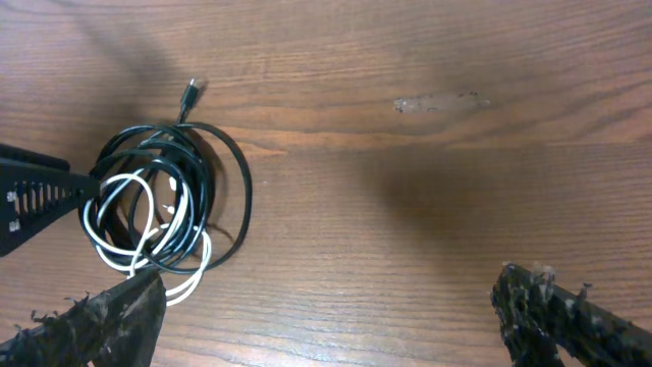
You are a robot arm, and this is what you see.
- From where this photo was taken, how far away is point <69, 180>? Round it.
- Approx. 0.25 metres.
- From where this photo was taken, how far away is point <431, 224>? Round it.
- Approx. 0.26 metres.
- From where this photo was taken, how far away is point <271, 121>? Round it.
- Approx. 0.32 metres.
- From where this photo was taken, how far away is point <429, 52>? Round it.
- Approx. 0.31 metres.
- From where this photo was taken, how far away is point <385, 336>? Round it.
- Approx. 0.24 metres.
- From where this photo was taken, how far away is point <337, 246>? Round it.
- Approx. 0.27 metres.
